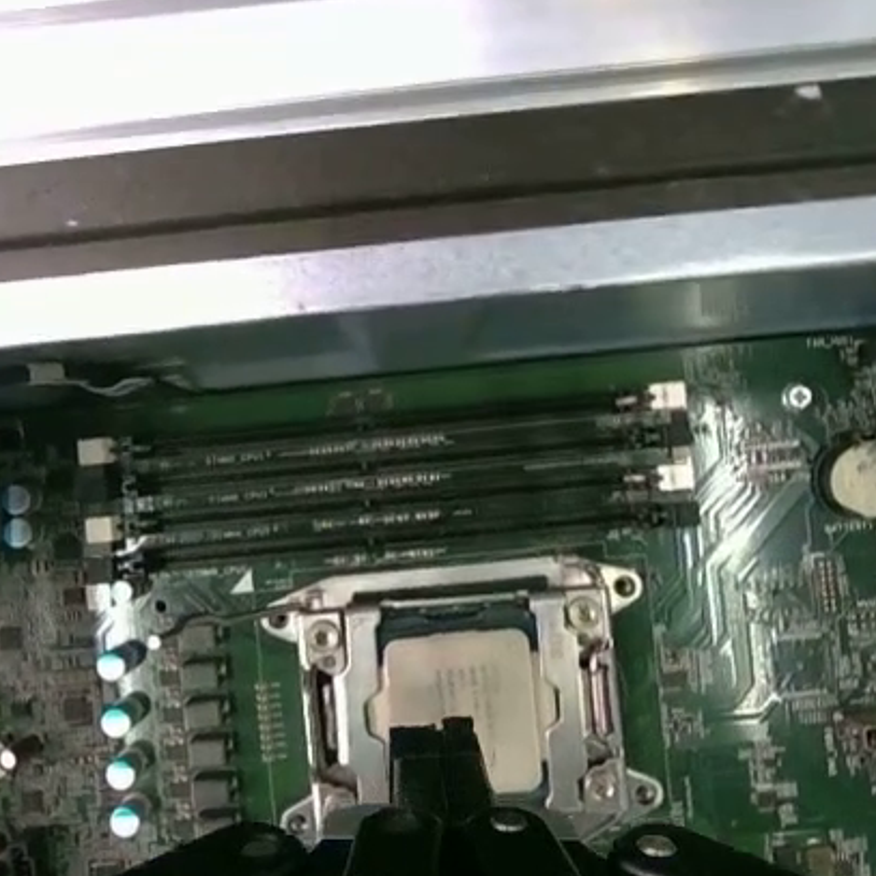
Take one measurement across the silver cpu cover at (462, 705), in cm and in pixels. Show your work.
Actual size ≈ 8.2 cm
Endpoints: (306, 720), (617, 691)
Size in the image = √((617 − 306)² + (720 − 691)²) = 312 px
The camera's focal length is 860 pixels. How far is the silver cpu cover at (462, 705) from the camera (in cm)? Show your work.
Depth = focal length × actual size / size in the image = 860 × 8.2 / 312 = 22.6 cm
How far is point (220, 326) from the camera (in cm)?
8.8
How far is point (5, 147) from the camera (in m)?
0.264
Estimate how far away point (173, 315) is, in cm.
8.6
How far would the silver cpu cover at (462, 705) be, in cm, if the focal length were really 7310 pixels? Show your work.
Depth = focal length × actual size / size in the image = 7310 × 8.2 / 312 = 192.1 cm
